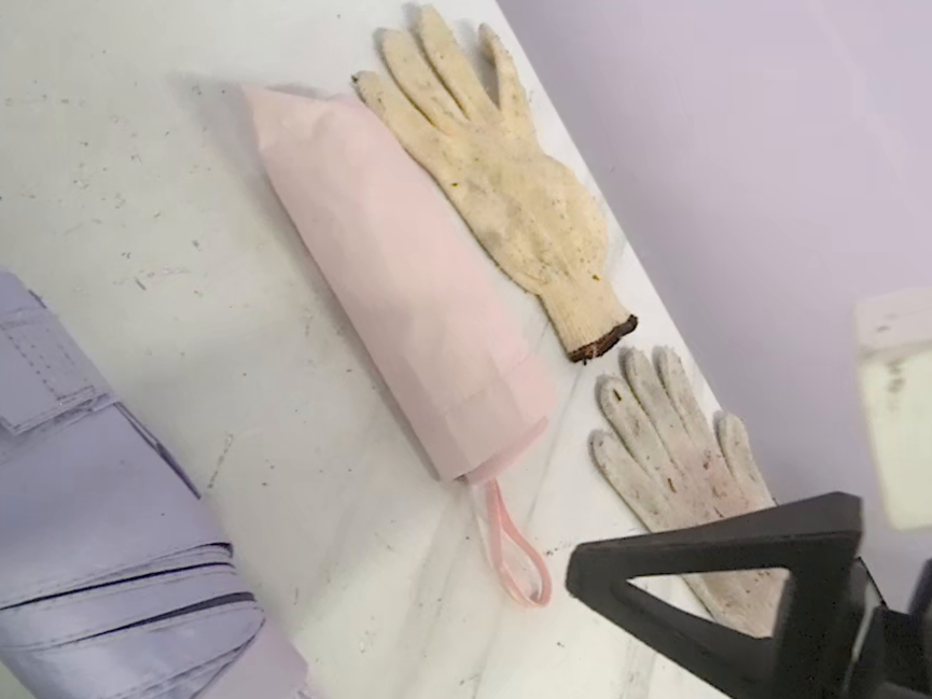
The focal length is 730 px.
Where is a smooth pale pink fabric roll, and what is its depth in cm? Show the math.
Location: (386, 238)
Edges: (373, 361), (496, 290)
Size in pixels = √((496 − 373)² + (361 − 290)²) = 142 px
Actual size ≈ 6.4 cm
Distance from the camera = focal length × actual size ÷ size in pixels = 730 × 6.4 ÷ 142 = 32.9 cm
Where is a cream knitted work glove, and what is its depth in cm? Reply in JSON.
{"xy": [529, 211], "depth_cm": 44.2}
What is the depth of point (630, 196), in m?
0.584
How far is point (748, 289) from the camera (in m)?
0.567
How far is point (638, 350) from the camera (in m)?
0.478
